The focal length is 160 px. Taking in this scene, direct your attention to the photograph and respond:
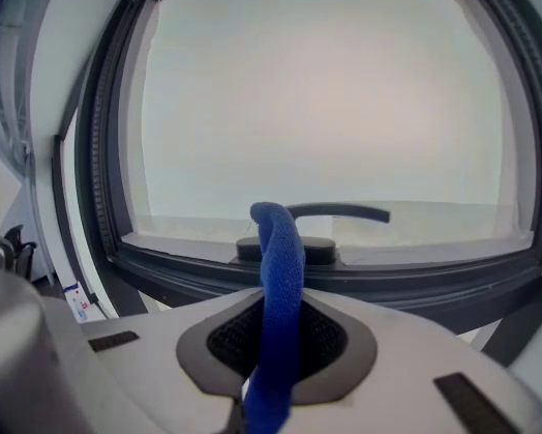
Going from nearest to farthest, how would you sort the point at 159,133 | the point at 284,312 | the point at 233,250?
the point at 284,312
the point at 233,250
the point at 159,133

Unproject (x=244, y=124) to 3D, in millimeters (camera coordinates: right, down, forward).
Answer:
(-36, -120, 186)

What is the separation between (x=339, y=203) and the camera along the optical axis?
144 mm

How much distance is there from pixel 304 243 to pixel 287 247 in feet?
0.261

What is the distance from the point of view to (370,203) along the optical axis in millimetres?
160

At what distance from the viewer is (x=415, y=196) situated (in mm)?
139

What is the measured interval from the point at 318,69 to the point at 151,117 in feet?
1.034

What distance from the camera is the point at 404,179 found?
0.140 m

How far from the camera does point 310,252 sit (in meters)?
0.159

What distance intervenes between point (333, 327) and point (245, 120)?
22.6 centimetres

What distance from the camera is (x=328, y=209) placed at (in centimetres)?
14.8

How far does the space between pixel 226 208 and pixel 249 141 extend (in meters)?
0.101

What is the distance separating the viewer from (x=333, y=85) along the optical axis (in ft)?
0.454

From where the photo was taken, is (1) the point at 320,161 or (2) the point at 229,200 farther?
(2) the point at 229,200

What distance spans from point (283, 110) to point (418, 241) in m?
0.237

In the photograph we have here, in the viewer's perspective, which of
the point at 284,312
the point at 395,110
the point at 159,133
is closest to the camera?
the point at 284,312

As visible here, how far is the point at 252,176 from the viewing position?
7.90 inches

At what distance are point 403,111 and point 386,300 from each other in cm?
20.2

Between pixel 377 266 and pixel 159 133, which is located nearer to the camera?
pixel 377 266

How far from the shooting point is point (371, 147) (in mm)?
144

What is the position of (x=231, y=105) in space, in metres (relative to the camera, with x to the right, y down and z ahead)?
(-0.057, -0.153, 0.185)

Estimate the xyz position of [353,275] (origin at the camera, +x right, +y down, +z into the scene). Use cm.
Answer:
(8.0, 5.7, 13.6)

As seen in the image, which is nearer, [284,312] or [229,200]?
[284,312]
